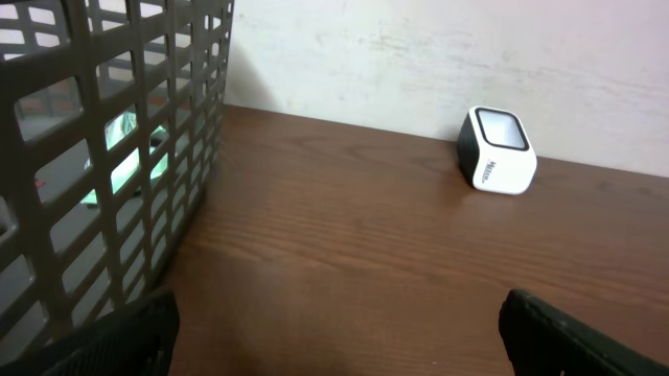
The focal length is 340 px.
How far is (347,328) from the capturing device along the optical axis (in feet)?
0.90

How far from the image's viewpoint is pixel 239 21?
52.5 cm

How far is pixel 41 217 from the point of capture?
0.11 metres

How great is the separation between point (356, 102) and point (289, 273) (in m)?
0.37

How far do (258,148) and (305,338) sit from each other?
29.6cm

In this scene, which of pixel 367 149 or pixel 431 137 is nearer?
pixel 367 149

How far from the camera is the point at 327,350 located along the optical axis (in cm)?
25.5

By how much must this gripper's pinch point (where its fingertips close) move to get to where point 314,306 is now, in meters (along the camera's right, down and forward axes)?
(-0.019, 0.066, 0.190)

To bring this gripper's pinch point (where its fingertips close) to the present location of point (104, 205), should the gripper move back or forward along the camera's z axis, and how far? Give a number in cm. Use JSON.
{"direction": "forward", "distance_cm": 5.0}

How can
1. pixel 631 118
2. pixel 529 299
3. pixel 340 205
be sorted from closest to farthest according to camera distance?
1. pixel 529 299
2. pixel 340 205
3. pixel 631 118

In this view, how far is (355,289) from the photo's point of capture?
30.7cm

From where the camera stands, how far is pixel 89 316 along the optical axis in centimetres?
15.3

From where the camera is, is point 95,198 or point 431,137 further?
point 431,137

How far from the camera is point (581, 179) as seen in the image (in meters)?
0.59

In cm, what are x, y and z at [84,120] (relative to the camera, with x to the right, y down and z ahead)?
(-9.1, -2.4, 12.1)

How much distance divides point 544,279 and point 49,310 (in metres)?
0.41

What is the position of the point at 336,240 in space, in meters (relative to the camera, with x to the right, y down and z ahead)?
(-0.002, 0.055, 0.355)

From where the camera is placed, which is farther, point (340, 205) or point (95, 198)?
point (340, 205)

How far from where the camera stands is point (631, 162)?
0.66m

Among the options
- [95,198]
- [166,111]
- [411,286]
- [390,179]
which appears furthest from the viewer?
[390,179]

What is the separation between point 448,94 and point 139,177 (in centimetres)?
53.0

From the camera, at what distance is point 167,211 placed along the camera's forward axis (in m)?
0.24

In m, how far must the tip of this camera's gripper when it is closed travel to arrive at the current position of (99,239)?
0.13

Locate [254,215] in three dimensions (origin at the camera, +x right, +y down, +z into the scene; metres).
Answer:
(-0.089, 0.029, 0.366)

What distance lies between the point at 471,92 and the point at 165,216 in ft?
1.73

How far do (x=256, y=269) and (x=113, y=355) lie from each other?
9.38 inches

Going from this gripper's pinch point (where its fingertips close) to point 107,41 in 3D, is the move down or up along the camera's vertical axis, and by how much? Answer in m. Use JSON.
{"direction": "up", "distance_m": 0.088}
